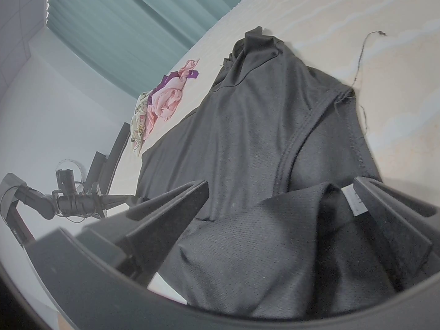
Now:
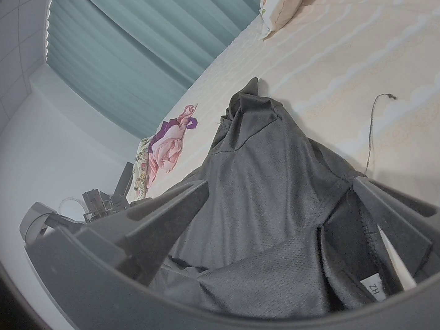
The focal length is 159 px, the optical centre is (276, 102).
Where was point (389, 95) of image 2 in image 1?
[379, 32]
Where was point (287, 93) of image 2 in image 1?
[290, 36]
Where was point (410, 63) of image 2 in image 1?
[403, 13]
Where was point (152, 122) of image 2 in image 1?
[151, 82]
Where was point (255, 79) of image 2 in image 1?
[260, 28]
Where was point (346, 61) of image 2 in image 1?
[347, 11]
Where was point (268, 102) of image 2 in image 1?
[271, 40]
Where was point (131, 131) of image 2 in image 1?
[130, 92]
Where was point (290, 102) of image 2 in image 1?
[291, 42]
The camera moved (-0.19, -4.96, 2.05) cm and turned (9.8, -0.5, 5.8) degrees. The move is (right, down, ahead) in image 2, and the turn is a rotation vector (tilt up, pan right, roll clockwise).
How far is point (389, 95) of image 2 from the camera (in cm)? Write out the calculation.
Match in image 1: (379, 32)
Lens distortion: too large to triangulate
Depth by eye: about 12.6 cm
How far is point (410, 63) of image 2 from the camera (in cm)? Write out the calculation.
Match in image 1: (403, 13)
Lens distortion: too large to triangulate
Depth by eye: about 12.7 cm
